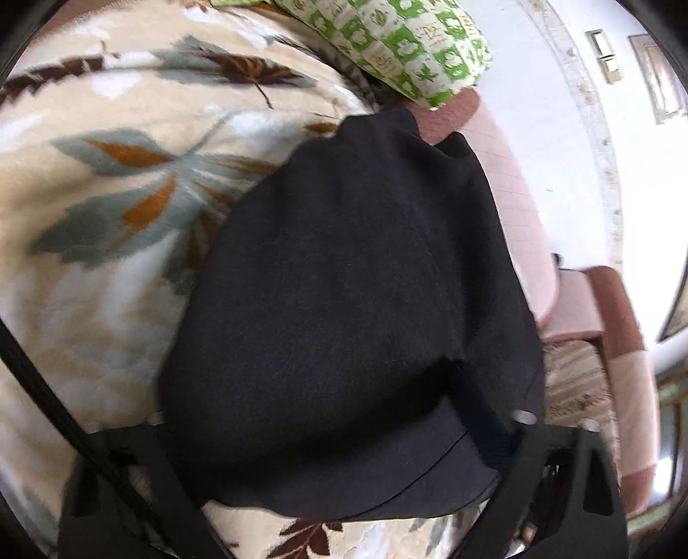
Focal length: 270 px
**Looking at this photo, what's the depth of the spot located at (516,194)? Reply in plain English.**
Maybe 43.6 cm.

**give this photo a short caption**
gripper over dark fabric on a leafy blanket

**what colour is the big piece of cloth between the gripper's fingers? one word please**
black

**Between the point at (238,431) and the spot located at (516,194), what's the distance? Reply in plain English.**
Roughly 58.7 cm in a straight line.

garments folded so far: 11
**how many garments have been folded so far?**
11 garments

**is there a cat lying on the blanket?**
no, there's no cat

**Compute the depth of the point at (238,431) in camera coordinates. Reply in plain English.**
That's 7.8 cm.

